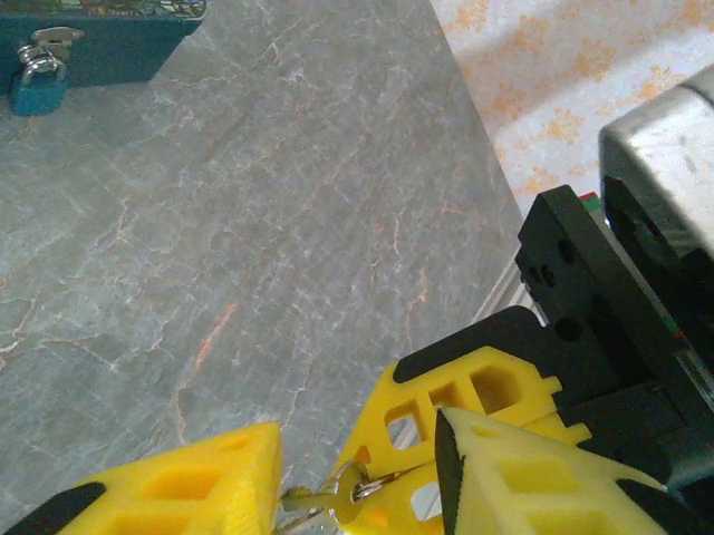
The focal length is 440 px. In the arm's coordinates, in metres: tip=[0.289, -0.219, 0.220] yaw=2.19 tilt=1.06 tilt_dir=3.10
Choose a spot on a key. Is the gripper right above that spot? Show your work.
Key: pixel (315, 509)
Where the gripper would land: (76, 418)
Gap right in the picture ≈ 0.016 m
Gap up in the picture ≈ -0.022 m
Picture right, in the arm's axes = (cos(yaw), sin(yaw)) = (cos(2.19), sin(2.19)) = (-0.580, 0.814)
Picture up, in the arm's axes = (-sin(yaw), cos(yaw)) = (-0.814, -0.580)
Move = gap right × picture right + gap up × picture up = 0.016 × (-0.580, 0.814) + (-0.022) × (-0.814, -0.580) = (0.009, 0.026) m
New position = tip + move = (0.289, -0.219) + (0.009, 0.026) = (0.298, -0.193) m
Length of the move = √(0.009² + 0.026²) = 0.028 m
Lined up (within 0.02 m)? 0.028 ≥ 0.02, so no
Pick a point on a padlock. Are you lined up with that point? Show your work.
Padlock: pixel (36, 84)
Where the gripper would land: (76, 418)
Gap right in the picture ≈ -0.053 m
Gap up in the picture ≈ 0.167 m
Picture right, in the arm's axes = (cos(yaw), sin(yaw)) = (cos(2.19), sin(2.19)) = (-0.580, 0.814)
Picture up, in the arm's axes = (-sin(yaw), cos(yaw)) = (-0.814, -0.580)
Move = gap right × picture right + gap up × picture up = -0.053 × (-0.580, 0.814) + 0.167 × (-0.814, -0.580) = (-0.105, -0.140) m
New position = tip + move = (0.289, -0.219) + (-0.105, -0.140) = (0.184, -0.359) m
Length of the move = √((-0.105)² + (-0.140)²) = 0.175 m
Lined up (within 0.02 m)? 0.175 ≥ 0.02, so no
